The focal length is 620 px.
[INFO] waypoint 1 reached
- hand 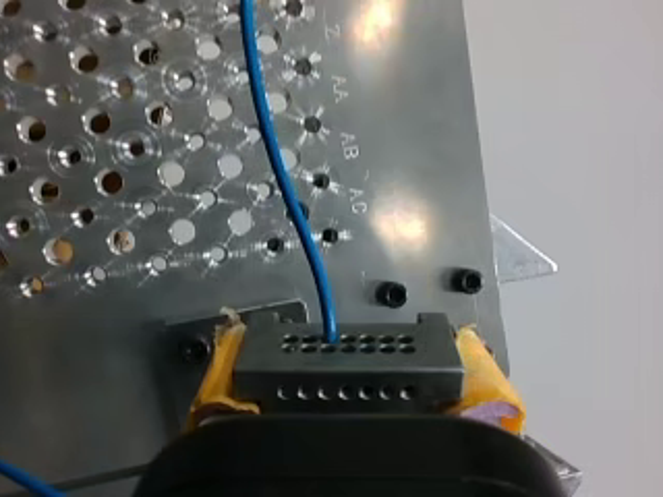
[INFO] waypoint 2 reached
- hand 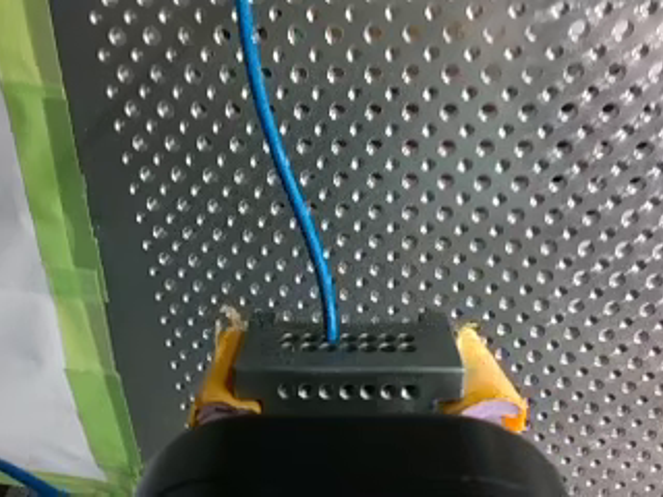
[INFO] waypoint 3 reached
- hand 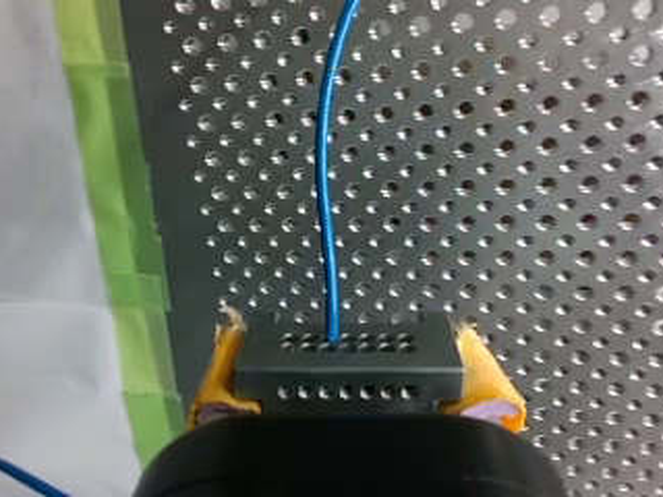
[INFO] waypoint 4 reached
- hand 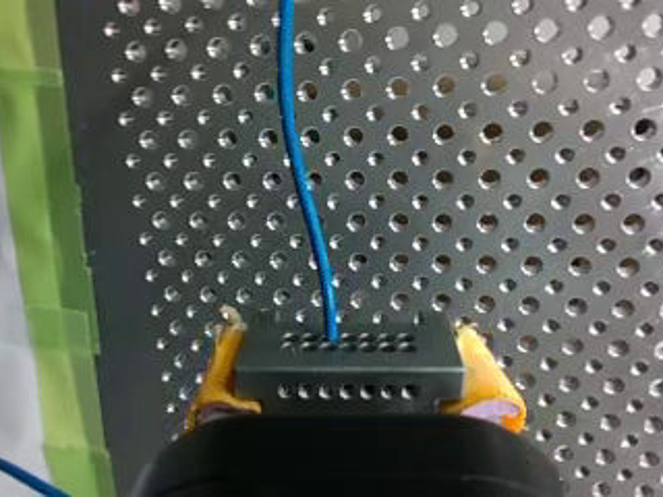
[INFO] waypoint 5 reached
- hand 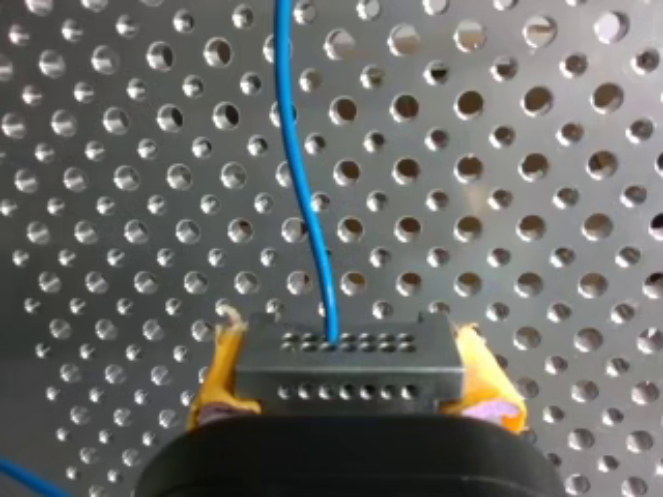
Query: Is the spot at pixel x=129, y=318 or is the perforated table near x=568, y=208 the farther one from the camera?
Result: The spot at pixel x=129, y=318.
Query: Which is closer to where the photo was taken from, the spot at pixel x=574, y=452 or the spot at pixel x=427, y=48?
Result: The spot at pixel x=427, y=48.
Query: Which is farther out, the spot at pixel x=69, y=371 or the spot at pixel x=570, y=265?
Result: The spot at pixel x=69, y=371.
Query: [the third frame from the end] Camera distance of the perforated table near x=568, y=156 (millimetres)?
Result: Approximately 311 millimeters.
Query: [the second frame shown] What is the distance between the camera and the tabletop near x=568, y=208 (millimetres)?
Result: Approximately 348 millimeters.
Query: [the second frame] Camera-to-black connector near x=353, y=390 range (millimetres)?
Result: Approximately 110 millimeters.
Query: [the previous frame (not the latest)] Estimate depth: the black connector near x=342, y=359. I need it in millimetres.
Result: Approximately 111 millimeters.
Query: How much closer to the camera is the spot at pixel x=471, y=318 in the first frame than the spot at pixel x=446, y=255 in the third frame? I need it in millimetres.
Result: 109 millimeters.
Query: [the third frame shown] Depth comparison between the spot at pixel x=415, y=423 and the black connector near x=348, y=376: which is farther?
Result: The black connector near x=348, y=376.
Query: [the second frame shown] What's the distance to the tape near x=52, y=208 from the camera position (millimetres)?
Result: Approximately 408 millimeters.
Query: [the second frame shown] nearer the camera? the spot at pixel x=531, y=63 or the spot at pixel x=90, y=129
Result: The spot at pixel x=531, y=63.
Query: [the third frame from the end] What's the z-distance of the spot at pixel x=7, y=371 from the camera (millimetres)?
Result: Approximately 465 millimeters.
